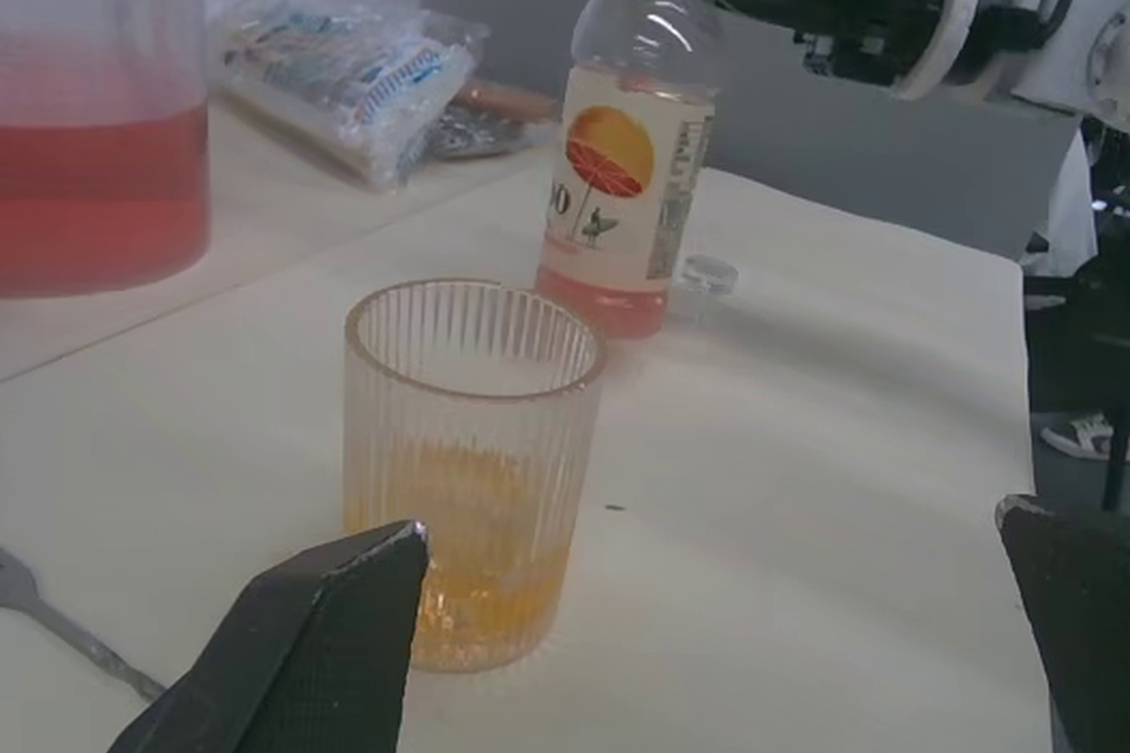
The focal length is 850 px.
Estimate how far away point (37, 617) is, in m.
0.230
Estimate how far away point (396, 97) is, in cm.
53.9
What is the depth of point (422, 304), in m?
0.241
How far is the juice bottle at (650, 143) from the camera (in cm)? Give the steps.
Physical size ≈ 6.2 cm
Edge pixels: (564, 130), (703, 152)
Size in pixels = sqrt((703 - 564)^2 + (152 - 130)^2) = 141 px
Depth = focal length * physical size / size in pixels = 850 * 6.2 / 141 = 37.4 cm
